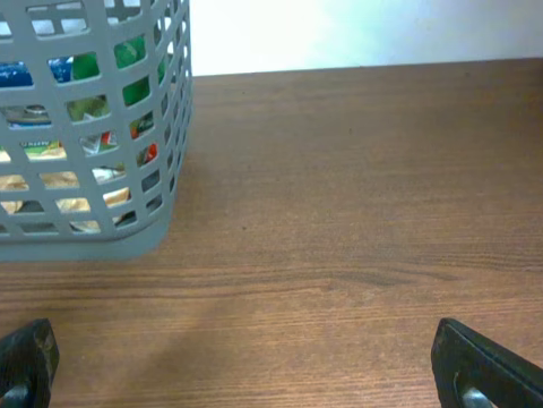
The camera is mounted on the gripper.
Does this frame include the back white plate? No
Along the gripper's forward direction, how far do the fingertips have left to the basket at (25, 239)? Roughly is fine. Tell me briefly. Around 175 millimeters to go.
